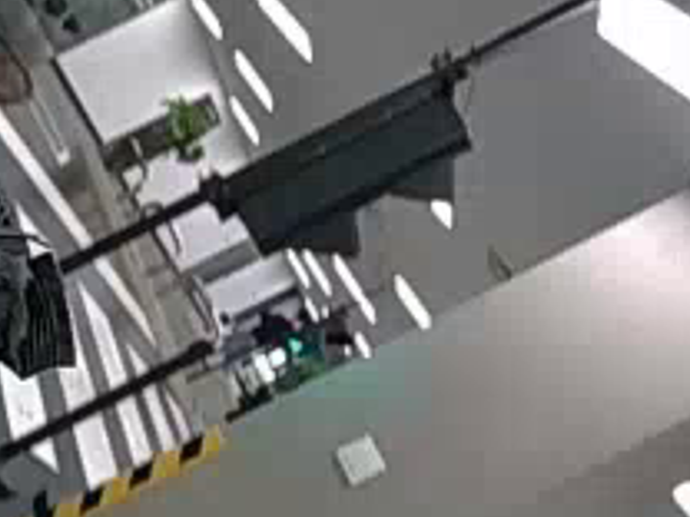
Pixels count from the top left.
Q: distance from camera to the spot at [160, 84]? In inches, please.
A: 379.6 in
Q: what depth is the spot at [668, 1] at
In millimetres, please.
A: 2388 mm
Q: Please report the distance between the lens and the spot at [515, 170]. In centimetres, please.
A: 411.2 cm
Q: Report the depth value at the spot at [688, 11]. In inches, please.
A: 92.4 in
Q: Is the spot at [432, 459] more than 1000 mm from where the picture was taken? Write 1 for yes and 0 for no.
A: 1
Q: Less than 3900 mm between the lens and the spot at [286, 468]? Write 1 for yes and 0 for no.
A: 1
